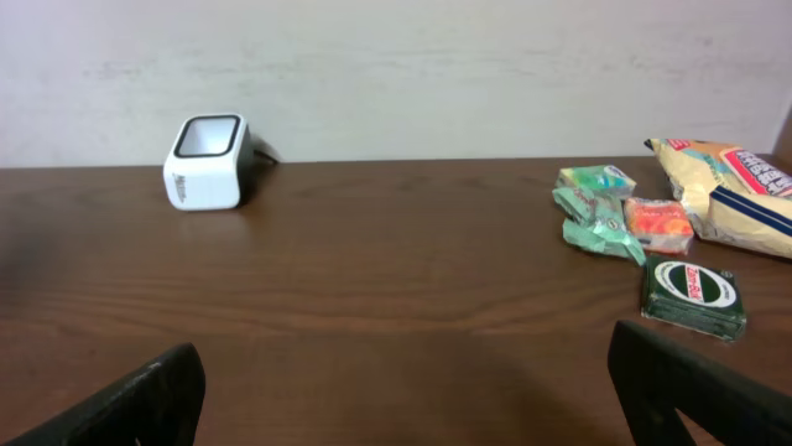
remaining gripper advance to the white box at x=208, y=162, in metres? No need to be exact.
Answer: 0.39 metres.
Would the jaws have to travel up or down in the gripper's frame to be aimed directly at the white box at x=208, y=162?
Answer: Down.
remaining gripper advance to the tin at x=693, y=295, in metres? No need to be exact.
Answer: 0.19 metres.
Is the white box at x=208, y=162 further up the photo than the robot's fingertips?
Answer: Yes.
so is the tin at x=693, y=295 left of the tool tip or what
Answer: No.
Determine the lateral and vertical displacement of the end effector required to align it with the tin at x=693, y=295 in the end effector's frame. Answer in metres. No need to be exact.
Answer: Right 0.23 metres / down 0.11 metres.
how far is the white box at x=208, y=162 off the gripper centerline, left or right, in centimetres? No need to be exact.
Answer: Left 22 centimetres.
